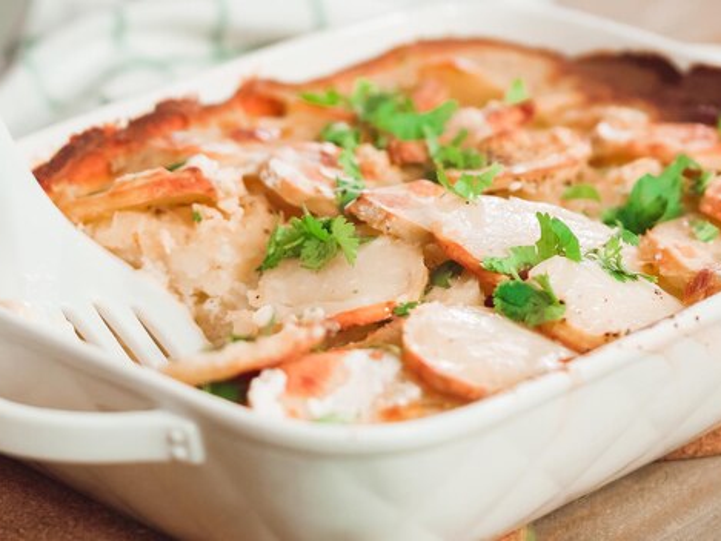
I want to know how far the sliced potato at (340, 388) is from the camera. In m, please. 0.543 meters
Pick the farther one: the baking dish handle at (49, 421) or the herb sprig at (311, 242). the herb sprig
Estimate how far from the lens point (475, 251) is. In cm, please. 61.3 centimeters
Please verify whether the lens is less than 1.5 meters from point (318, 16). yes
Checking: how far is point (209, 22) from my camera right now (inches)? 33.9 inches
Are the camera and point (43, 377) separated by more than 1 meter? no
